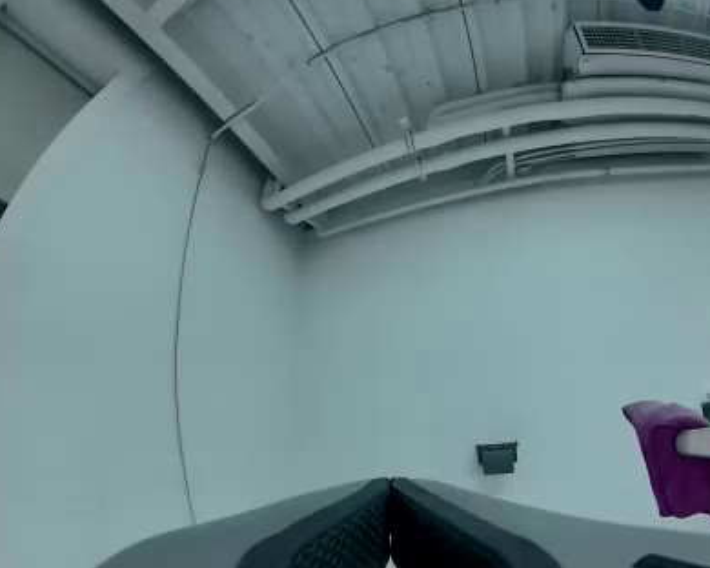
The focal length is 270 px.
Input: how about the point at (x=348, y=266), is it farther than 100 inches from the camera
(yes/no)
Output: no
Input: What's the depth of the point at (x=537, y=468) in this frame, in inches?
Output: 34.8 inches or so.
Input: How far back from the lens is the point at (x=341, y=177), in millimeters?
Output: 1622 millimeters from the camera.
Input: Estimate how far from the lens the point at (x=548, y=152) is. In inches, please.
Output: Estimated at 57.5 inches.
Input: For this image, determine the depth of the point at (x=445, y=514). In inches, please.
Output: About 2.5 inches from the camera.
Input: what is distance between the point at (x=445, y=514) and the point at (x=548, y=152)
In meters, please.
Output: About 2.040 meters.
